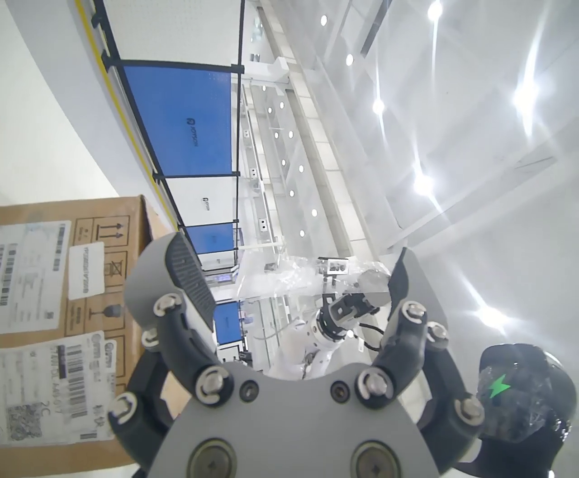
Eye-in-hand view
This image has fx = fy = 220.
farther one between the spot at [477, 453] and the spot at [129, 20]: the spot at [129, 20]
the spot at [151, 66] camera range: 1.8 m
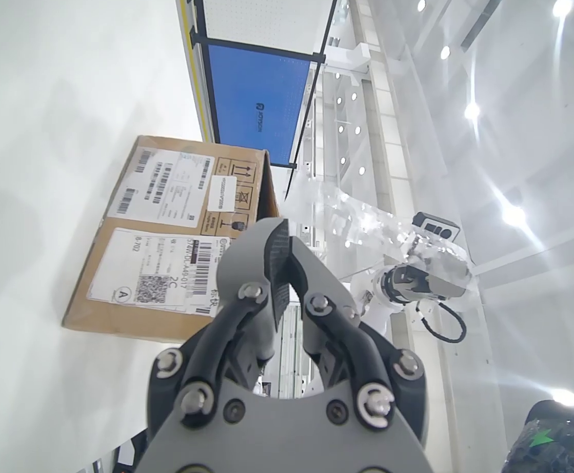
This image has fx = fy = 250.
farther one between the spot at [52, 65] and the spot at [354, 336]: the spot at [52, 65]
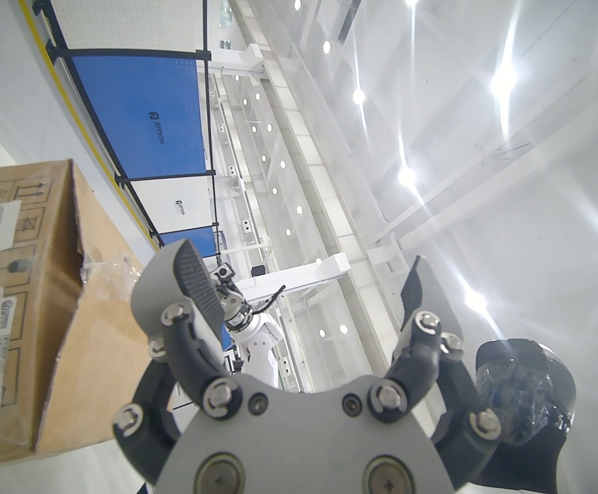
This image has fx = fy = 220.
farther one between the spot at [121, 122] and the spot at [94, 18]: the spot at [121, 122]
